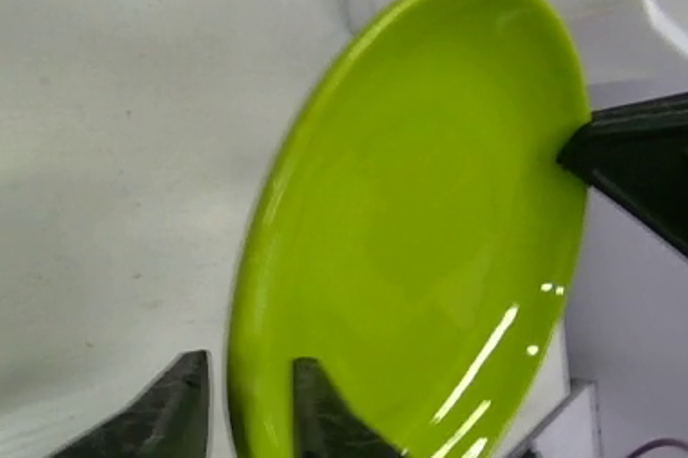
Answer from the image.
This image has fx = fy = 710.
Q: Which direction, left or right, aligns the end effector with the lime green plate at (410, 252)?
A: Should be right.
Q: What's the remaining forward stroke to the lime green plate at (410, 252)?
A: Approx. 5.2 centimetres.
